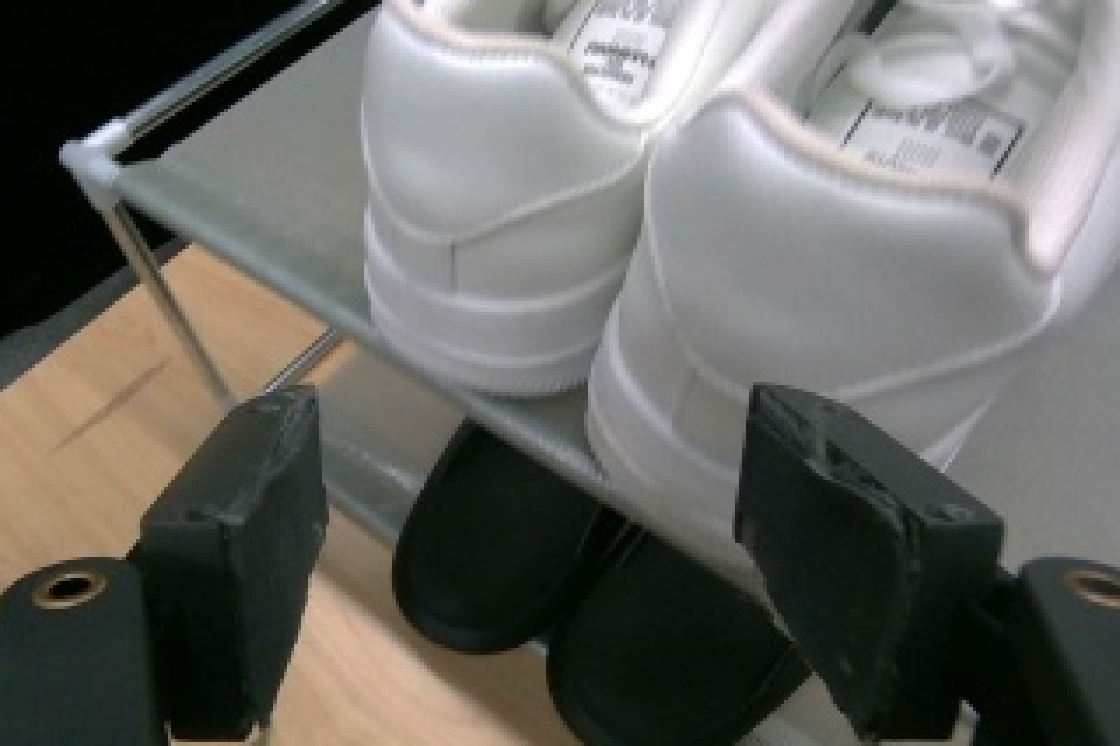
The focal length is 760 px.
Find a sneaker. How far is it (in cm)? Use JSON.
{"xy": [855, 127], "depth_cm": 19.3}
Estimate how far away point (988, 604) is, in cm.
6.8
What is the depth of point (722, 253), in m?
0.140
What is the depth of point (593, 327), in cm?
19.7
